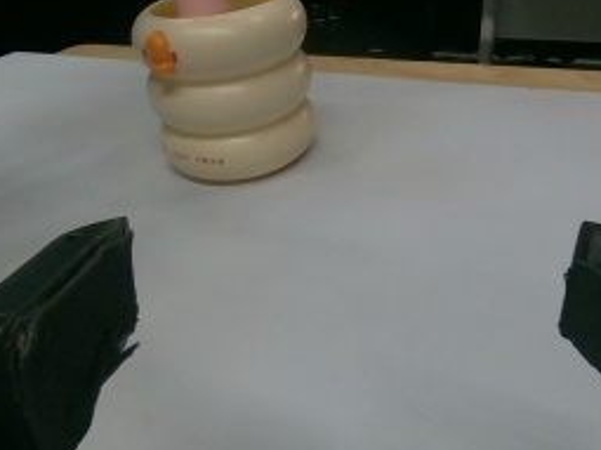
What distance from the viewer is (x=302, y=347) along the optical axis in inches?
8.13

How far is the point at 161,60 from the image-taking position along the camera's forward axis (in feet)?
0.879

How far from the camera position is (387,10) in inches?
68.44

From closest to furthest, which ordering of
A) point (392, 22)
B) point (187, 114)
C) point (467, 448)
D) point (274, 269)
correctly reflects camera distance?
point (467, 448)
point (274, 269)
point (187, 114)
point (392, 22)

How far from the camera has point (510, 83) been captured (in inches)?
17.23

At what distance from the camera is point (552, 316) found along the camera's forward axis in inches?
8.08

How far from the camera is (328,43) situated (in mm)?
1886

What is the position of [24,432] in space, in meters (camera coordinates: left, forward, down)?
(0.034, 0.063, 0.025)

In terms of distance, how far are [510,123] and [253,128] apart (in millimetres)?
172

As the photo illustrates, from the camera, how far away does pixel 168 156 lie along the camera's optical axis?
324mm

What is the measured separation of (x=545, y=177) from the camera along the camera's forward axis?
0.284 metres

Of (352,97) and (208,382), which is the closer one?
(208,382)

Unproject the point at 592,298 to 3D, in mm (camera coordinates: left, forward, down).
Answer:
(-47, 83, 12)

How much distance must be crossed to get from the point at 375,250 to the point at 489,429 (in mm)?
100

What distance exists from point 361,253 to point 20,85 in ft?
1.473

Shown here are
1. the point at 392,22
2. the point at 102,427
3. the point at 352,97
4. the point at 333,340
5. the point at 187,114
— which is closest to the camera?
the point at 102,427

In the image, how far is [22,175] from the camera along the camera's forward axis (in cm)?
35.6

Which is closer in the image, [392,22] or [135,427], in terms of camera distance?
[135,427]

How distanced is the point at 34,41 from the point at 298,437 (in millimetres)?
921

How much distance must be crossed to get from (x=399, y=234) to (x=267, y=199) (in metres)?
0.081

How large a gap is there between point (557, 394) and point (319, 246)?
12.2cm

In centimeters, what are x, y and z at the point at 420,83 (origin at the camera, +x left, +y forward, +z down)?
(-9.7, 41.4, -11.5)

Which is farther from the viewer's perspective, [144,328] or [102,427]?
[144,328]
